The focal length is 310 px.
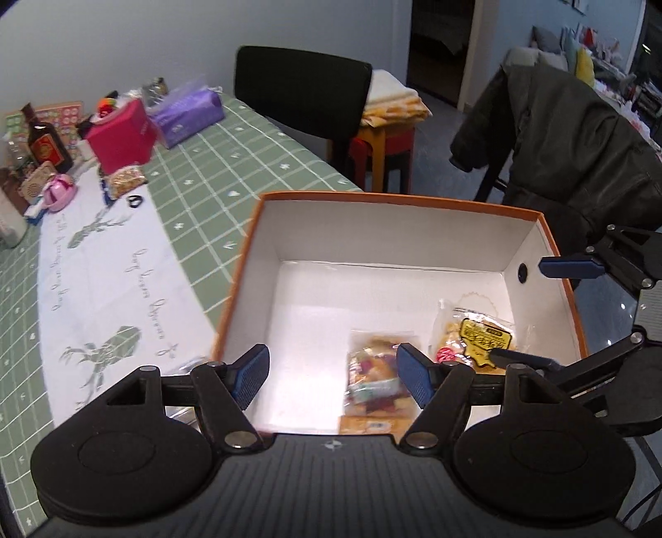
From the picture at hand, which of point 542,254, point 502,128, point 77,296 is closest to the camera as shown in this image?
point 542,254

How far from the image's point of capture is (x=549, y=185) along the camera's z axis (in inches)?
18.21

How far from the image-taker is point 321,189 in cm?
45.0

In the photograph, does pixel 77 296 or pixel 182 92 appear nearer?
pixel 77 296

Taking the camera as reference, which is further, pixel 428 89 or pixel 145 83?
pixel 428 89

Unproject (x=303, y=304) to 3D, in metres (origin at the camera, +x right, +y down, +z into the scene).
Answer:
(-0.032, 0.033, 0.345)

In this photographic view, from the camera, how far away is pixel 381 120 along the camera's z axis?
81.9 centimetres

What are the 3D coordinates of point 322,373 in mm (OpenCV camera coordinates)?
(-9, 100, 302)

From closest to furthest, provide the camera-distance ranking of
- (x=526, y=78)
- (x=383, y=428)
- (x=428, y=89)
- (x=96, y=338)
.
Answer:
(x=383, y=428) < (x=96, y=338) < (x=526, y=78) < (x=428, y=89)

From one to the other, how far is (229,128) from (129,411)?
0.640 m

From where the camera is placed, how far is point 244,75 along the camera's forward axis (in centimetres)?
64.2

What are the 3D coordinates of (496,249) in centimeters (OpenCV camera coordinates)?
(19.1, -3.0, 32.0)

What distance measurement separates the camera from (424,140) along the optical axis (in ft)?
5.726

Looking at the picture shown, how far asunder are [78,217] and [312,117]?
0.546m

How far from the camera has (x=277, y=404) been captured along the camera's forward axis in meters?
0.284

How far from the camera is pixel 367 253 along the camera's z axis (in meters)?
0.354

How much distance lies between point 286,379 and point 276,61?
2.198 ft

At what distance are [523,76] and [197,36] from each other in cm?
84.4

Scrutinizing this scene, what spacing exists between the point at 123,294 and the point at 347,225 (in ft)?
1.062

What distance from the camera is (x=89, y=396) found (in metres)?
0.281

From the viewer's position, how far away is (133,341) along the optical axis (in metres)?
0.324

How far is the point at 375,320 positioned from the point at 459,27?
3.357m
